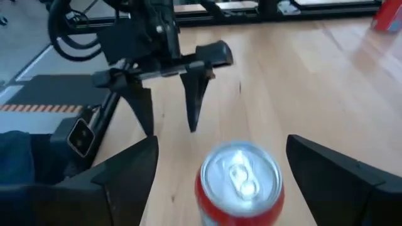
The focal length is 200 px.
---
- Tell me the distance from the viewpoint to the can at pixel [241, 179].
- About 14.5 centimeters.
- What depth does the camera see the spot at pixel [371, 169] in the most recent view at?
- 6.9 centimeters or so.
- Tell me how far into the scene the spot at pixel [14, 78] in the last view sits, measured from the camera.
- About 202.7 centimeters from the camera.
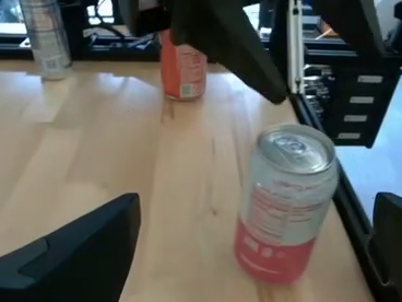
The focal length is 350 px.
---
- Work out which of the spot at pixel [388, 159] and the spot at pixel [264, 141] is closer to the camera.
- The spot at pixel [264, 141] is nearer.
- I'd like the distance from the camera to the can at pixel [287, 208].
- It's roughly 22.7 centimeters from the lens.
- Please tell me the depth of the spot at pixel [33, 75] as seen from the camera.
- It's roughly 56.9 centimeters from the lens.
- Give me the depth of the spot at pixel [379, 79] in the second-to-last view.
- I'd say 37.5 centimeters.
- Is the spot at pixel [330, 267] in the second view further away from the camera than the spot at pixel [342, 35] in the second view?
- Yes
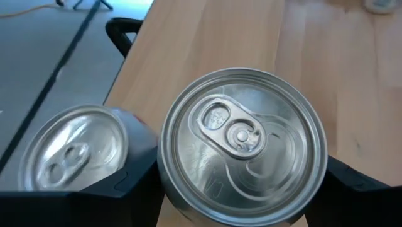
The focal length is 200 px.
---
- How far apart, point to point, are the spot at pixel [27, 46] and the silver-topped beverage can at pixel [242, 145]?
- 214.2 centimeters
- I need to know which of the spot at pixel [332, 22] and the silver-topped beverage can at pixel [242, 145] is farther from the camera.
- That would be the spot at pixel [332, 22].
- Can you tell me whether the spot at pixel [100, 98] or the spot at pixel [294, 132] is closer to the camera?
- The spot at pixel [294, 132] is closer.
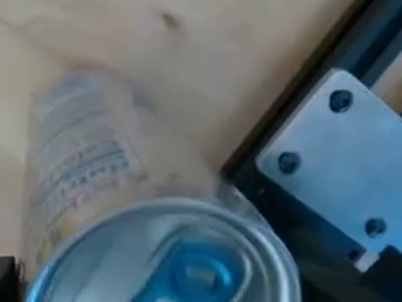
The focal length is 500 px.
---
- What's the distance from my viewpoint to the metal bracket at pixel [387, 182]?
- It's roughly 21.6 centimeters from the lens.
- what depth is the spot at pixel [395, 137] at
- Estimated at 21.2 centimeters.
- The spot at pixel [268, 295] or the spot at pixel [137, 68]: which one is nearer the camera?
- The spot at pixel [268, 295] is closest.
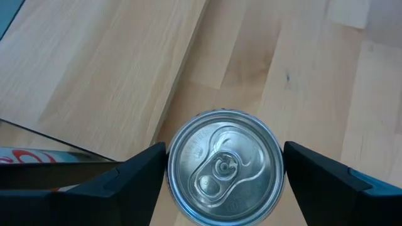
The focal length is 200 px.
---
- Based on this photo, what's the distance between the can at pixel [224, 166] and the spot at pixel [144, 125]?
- Close to 10.2 centimeters.
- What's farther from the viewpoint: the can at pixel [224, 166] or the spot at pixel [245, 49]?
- That's the spot at pixel [245, 49].
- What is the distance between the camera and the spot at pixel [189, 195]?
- Around 9.4 centimeters.
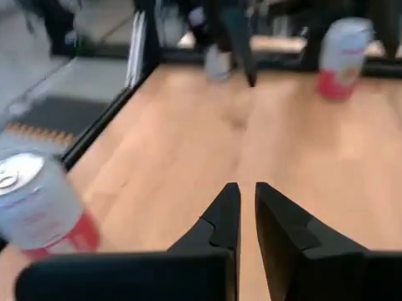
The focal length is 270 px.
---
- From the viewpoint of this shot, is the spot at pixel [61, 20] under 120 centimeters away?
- Yes
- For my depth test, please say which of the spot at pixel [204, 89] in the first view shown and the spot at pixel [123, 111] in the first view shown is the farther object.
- The spot at pixel [123, 111] in the first view shown is more distant.
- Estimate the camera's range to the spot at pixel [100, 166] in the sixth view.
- 40.0 centimeters.
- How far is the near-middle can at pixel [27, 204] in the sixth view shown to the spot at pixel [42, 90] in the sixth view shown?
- About 252.3 centimeters, straight-line.
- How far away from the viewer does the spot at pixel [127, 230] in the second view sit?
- Close to 9.6 centimeters.
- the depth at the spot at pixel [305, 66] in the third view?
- Around 28.8 centimeters.
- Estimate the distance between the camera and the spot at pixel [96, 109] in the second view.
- Its depth is about 49.3 centimeters.
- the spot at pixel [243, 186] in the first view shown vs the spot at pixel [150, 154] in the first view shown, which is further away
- The spot at pixel [243, 186] in the first view shown is deeper.
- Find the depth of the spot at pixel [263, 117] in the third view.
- Roughly 7.1 centimeters.
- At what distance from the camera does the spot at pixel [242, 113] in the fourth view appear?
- It's roughly 22.3 centimeters from the lens.
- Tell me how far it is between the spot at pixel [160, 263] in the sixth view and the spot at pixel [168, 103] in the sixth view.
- About 49.0 centimeters, straight-line.
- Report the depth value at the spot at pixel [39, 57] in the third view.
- Depth: 152.0 centimeters.
